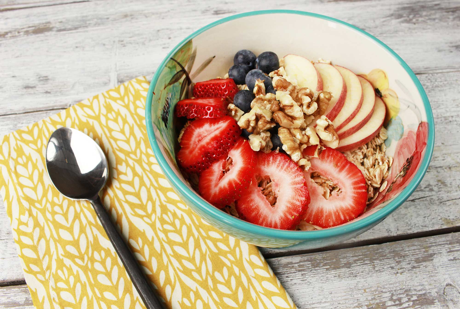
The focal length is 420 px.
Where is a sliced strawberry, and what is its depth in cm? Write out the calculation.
Pixel: (340, 179)
Endpoints: (329, 147), (339, 223)
Span in the image = √((339 - 329)² + (223 - 147)²) = 77 px
True span ≈ 4.0 cm
Distance from the camera = focal length · true span / span in the image = 420 · 4.0 / 77 = 21.8 cm
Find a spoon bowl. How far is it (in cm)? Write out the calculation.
Pixel: (76, 164)
Endpoints: (57, 129), (93, 197)
Span in the image = √((93 - 57)² + (197 - 129)²) = 77 px
True span ≈ 4.8 cm
Distance from the camera = focal length · true span / span in the image = 420 · 4.8 / 77 = 26.2 cm
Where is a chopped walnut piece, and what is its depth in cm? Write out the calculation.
Pixel: (288, 111)
Endpoints: (279, 91), (294, 127)
Span in the image = √((294 - 279)² + (127 - 91)²) = 39 px
True span ≈ 2.1 cm
Distance from the camera = focal length · true span / span in the image = 420 · 2.1 / 39 = 22.6 cm
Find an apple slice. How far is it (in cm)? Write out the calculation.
Pixel: (349, 99)
Endpoints: (344, 126), (352, 72)
Span in the image = √((352 - 344)² + (126 - 72)²) = 55 px
True span ≈ 3.2 cm
Distance from the camera = focal length · true span / span in the image = 420 · 3.2 / 55 = 24.4 cm
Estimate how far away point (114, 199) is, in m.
0.256
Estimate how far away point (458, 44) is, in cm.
33.6
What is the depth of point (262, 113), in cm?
22.3
